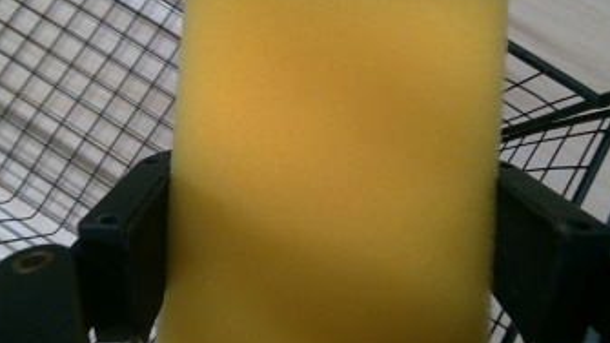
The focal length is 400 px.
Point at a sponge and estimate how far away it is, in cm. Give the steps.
Location: (332, 170)
Opposite edges: (172, 160), (494, 182)
Size in the image = sqrt((494 - 172)^2 + (182 - 160)^2) = 323 px
True size: about 6.6 cm
Distance from the camera = focal length * true size / size in the image = 400 * 6.6 / 323 = 8.2 cm
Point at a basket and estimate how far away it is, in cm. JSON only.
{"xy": [33, 61], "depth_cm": 19.2}
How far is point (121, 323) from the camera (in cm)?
6.8
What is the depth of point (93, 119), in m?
0.19
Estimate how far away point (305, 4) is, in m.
0.08
